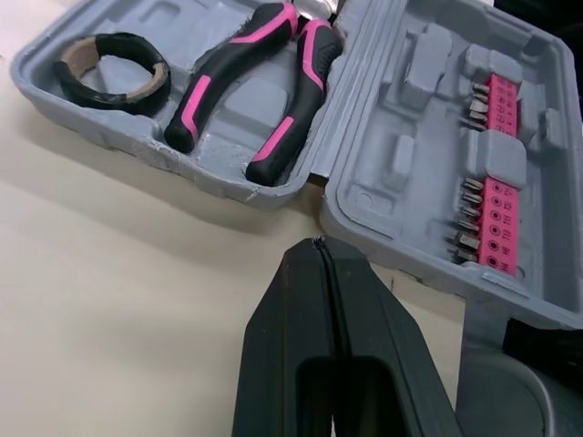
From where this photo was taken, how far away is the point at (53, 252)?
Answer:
0.124 metres
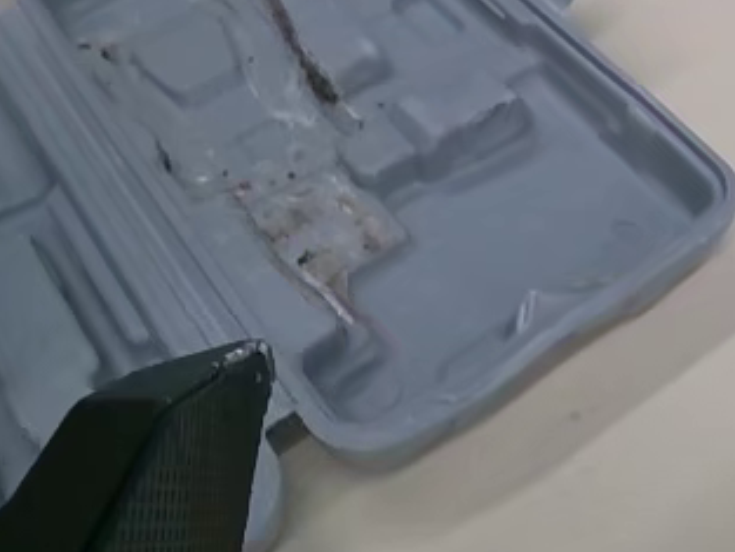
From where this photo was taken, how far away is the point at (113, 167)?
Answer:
0.252 metres
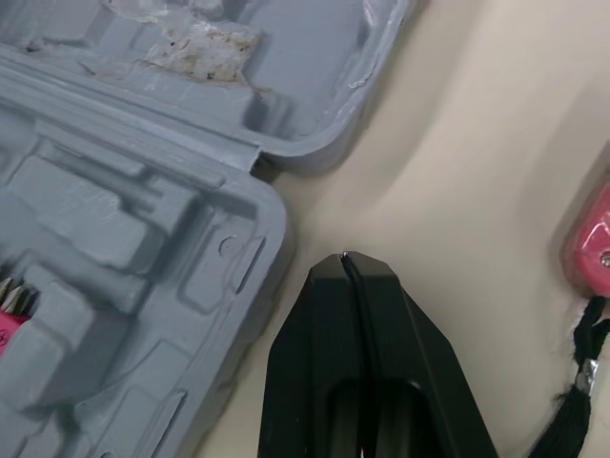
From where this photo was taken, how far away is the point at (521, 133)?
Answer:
0.115 metres
